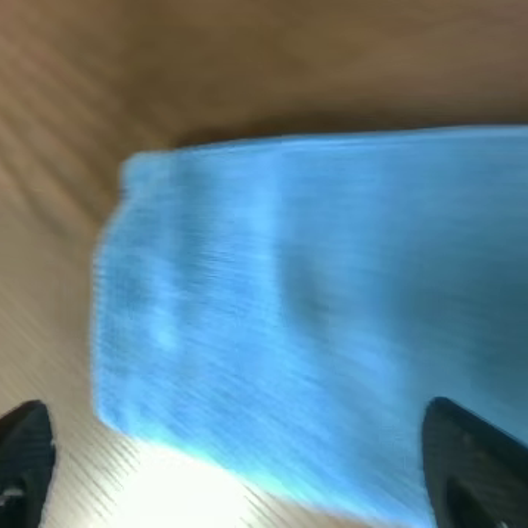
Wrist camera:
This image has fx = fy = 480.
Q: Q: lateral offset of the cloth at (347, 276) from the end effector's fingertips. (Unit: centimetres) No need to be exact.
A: My estimate is 4 centimetres right.
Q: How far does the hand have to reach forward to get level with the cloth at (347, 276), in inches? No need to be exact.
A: The cloth at (347, 276) is 3 inches ahead.
